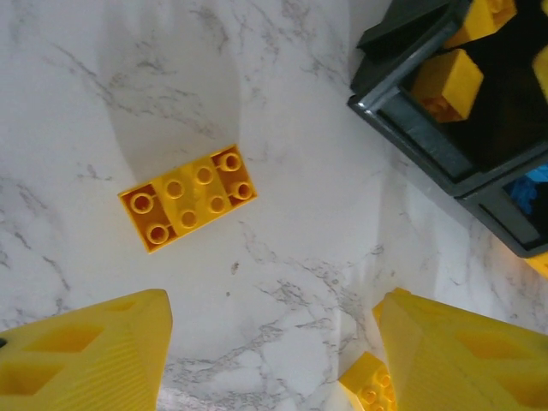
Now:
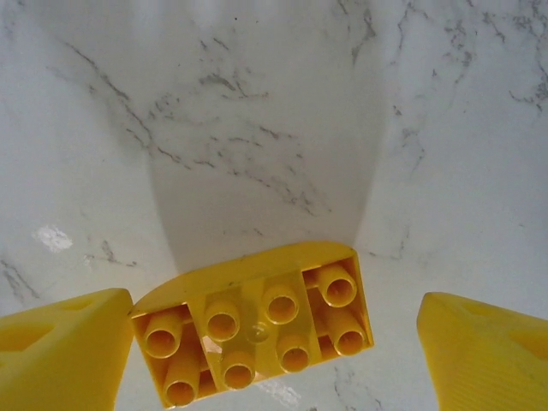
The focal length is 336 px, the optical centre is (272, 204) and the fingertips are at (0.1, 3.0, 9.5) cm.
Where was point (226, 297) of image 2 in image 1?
[173, 176]
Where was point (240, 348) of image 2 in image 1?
[186, 207]
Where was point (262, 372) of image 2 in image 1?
[201, 219]
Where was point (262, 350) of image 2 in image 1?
[198, 206]
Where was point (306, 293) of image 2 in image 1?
[216, 169]
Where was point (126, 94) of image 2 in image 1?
[94, 73]
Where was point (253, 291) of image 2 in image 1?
[187, 171]
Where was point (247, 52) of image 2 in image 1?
[162, 49]
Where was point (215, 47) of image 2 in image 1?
[143, 46]
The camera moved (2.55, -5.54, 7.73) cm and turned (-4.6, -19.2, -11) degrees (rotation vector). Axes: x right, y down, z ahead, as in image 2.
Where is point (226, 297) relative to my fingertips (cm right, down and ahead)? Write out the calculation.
Same point in image 1: (173, 176)
Lens distortion: small
Corrected for the turn = (173, 176) rotated by (4.6, 19.2, 11) degrees = (297, 143)
Disparity in y = 143 − 297 = -154 px
Pixels from centre = 143 − 204 = -61 px
Depth = (focal length × move down − pixels from centre × move ahead) / disparity = (336 × (-5.54) − (-61) × 7.73) / (-154) = (-1861.44 − (-471.53)) / (-154) = -1389.91 / (-154) = 9.0 cm
Right of the camera = (x − centre x) × depth / focal length = (226 − 272) × 9.0 / 336 = -1.2 cm
Down from the camera = (y − centre y) × depth / focal length = (297 − 204) × 9.0 / 336 = 2.5 cm
From the fingertips = (right, down, depth) − fingertips = (-1.2, 2.5, 9.0) − (0.1, 3.0, 9.5) = (-1.3, -0.5, -0.5) cm
If I closed now, would that point be between the fingertips? yes
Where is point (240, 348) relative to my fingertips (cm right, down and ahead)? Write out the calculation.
Same point in image 1: (186, 207)
Lens distortion: small
Corrected for the turn = (186, 207) rotated by (4.6, 19.2, 11) degrees = (303, 175)
Disparity in y = 175 − 348 = -173 px
Pixels from centre = 175 − 204 = -29 px
Depth = (focal length × move down − pixels from centre × move ahead) / disparity = (336 × (-5.54) − (-29) × 7.73) / (-173) = (-1861.44 − (-224.17)) / (-173) = -1637.27 / (-173) = 9.5 cm
Right of the camera = (x − centre x) × depth / focal length = (240 − 272) × 9.5 / 336 = -0.9 cm
Down from the camera = (y − centre y) × depth / focal length = (348 − 204) × 9.5 / 336 = 4.1 cm
From the fingertips = (right, down, depth) − fingertips = (-0.9, 4.1, 9.5) − (0.1, 3.0, 9.5) = (-1.0, 1.1, 0.0) cm
If I closed now, would that point be between the fingertips? yes
